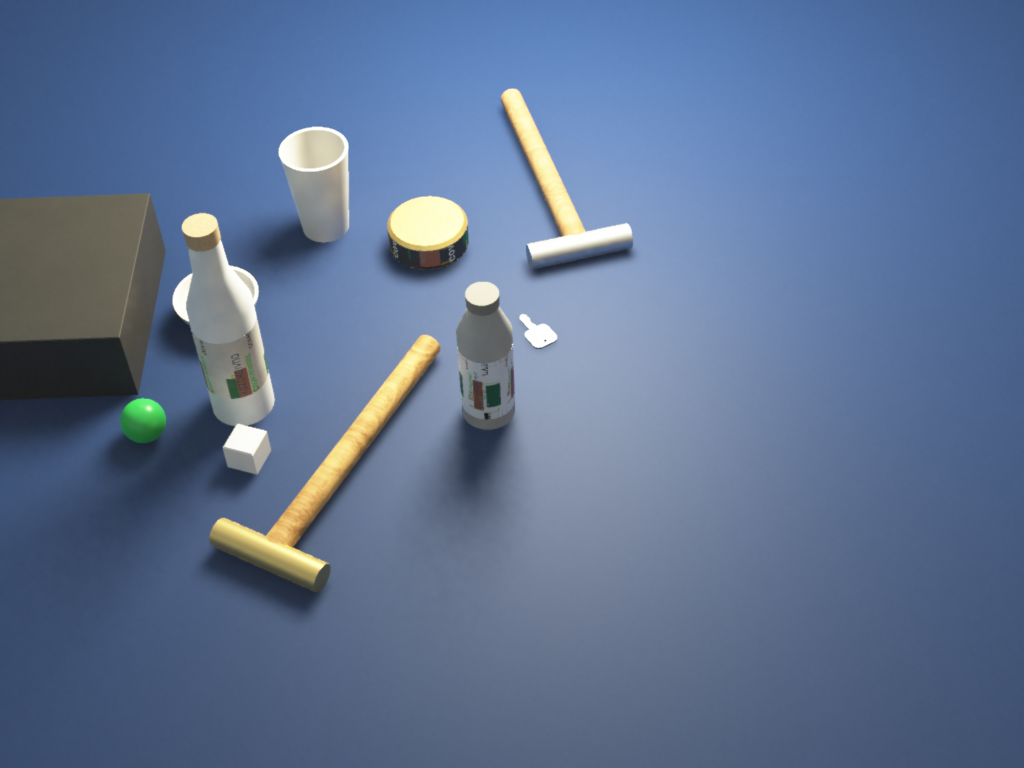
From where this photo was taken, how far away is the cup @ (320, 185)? 1.49 meters
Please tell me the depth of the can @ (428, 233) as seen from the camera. 1.52 meters
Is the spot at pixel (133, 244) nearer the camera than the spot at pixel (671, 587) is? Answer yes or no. No
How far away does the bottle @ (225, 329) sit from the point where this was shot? 1.29 meters
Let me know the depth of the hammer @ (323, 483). 1.31 meters
